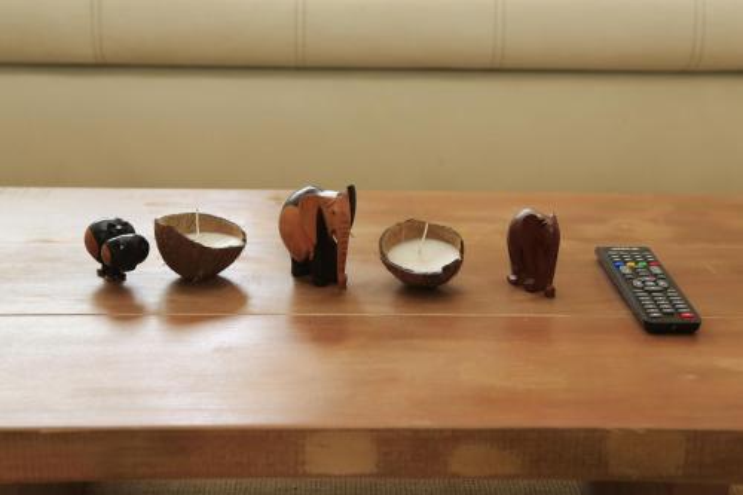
Q: With the gripper opened to 0.2 feet, will the coconut shell candle holder seen at (198, 244) fit between the fingers?
A: no
Q: the depth at the black remote control seen at (648, 290)?
A: 4.9 feet
Q: The white candle wax seen at (424, 254) length?
A: 0.2 feet
Q: Set the gripper width for the wooden elephant figurine seen at (318, 232): how wide is it?
A: 0.2 feet
